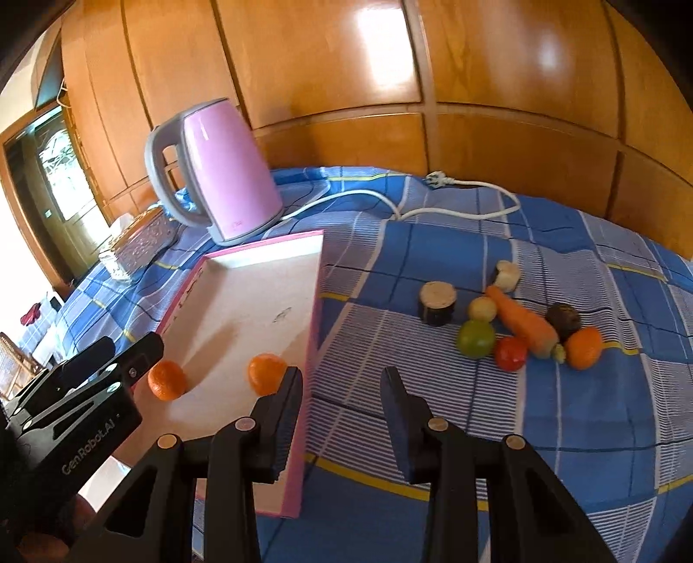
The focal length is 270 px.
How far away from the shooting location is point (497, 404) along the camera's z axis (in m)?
0.17

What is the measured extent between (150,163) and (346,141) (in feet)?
1.16

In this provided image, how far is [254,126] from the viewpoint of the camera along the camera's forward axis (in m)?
0.48

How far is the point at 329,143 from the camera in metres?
0.46

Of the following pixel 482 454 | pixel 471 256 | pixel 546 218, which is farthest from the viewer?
pixel 546 218

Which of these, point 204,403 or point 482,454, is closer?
point 482,454

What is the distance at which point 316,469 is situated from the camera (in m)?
0.16

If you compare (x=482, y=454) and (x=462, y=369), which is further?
(x=462, y=369)

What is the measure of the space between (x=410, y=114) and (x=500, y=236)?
26.5cm

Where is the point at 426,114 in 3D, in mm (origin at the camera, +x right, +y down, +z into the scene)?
(150, -329, 362)

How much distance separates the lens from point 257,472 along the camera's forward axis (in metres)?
0.06

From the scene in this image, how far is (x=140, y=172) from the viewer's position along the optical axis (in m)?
0.70

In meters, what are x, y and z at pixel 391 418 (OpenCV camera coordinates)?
(0.019, 0.043, 0.092)

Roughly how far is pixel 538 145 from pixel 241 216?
525mm

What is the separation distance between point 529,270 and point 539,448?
0.21 metres

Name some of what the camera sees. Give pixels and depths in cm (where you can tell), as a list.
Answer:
- orange (584, 347)
- carrot (522, 323): 19.4 cm
- pink-rimmed white tray (314, 277)
- pink electric kettle (217, 169): 33.2 cm
- green fruit (475, 338): 19.1 cm

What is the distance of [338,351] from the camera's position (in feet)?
0.76

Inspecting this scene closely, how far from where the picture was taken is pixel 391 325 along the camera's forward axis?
0.24m
